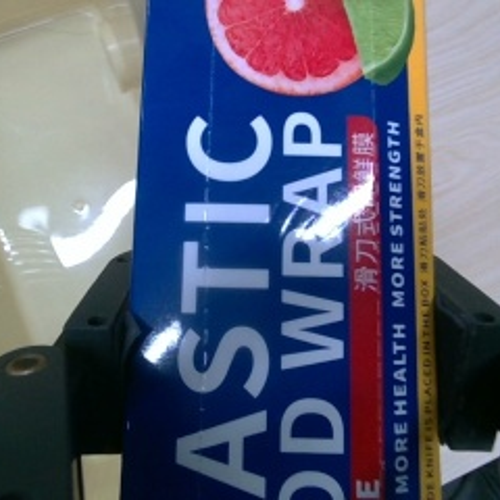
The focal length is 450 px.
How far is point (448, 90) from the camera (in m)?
0.38
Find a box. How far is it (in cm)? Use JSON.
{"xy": [280, 411], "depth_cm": 7.6}
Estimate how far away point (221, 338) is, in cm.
7.8
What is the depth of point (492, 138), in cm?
37.9
